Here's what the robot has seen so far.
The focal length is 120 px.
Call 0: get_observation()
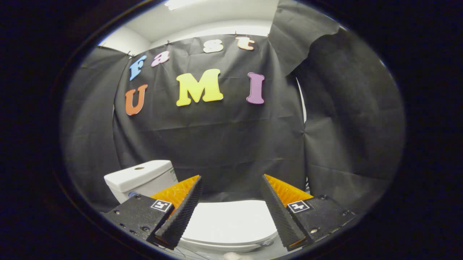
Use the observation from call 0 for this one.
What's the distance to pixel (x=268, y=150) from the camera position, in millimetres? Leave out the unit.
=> 975
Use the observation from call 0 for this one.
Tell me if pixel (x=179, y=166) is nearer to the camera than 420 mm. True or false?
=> false
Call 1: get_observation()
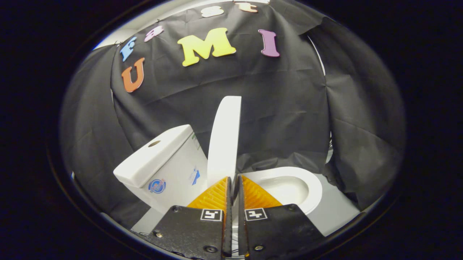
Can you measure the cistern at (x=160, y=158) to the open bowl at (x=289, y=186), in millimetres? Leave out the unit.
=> 544
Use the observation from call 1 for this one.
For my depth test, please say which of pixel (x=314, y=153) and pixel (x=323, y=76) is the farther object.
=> pixel (x=314, y=153)
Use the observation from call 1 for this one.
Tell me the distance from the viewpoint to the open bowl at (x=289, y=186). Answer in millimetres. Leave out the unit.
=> 452
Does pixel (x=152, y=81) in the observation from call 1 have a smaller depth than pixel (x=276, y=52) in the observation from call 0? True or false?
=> true
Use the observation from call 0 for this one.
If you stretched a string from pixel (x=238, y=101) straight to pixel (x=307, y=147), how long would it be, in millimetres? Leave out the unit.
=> 724
